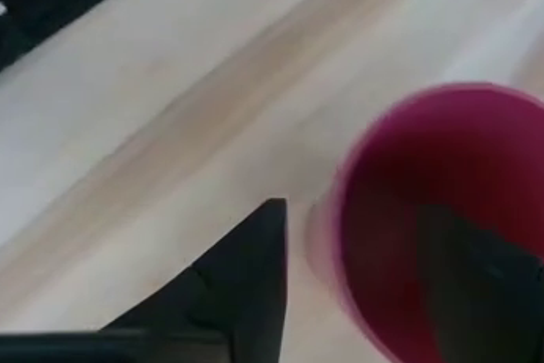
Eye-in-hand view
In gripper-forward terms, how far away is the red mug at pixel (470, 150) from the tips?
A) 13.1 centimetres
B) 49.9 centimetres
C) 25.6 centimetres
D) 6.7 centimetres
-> D
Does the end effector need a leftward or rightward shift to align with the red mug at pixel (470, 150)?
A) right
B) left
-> A
